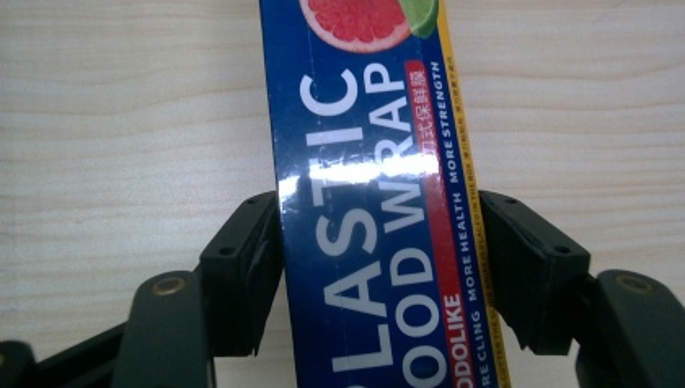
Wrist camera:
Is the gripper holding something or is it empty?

It's holding something.

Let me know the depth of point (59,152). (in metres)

~0.130 m

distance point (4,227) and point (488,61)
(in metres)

~0.198 m

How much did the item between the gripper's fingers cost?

The photo can't tell me that.

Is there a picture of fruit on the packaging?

Yes, there is.

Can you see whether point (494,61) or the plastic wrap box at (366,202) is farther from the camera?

Point (494,61)

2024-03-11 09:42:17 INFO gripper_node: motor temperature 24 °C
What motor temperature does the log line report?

24 °C

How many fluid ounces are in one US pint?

16 US fluid ounces

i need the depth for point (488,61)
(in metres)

~0.154 m

